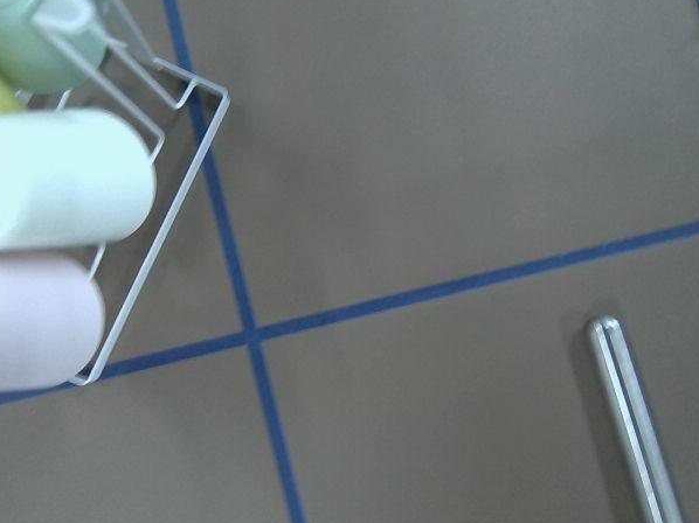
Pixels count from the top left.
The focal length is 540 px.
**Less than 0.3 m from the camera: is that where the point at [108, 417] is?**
no

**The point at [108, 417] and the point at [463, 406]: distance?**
~0.247 m

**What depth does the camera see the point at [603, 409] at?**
~0.389 m

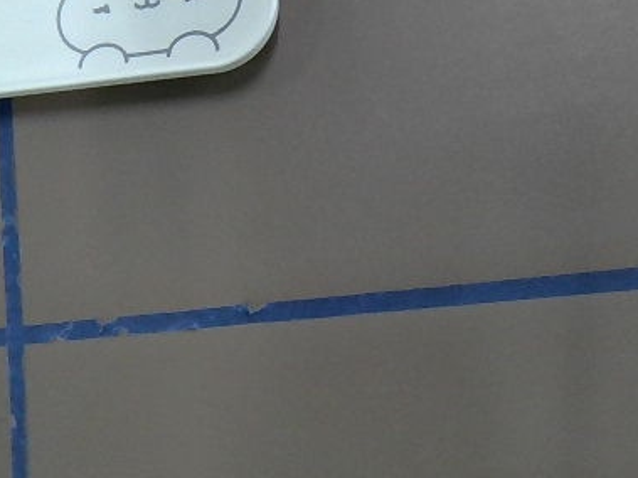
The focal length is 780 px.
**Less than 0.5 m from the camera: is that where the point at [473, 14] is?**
yes

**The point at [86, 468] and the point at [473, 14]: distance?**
~0.296 m

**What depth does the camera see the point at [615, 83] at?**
~0.360 m

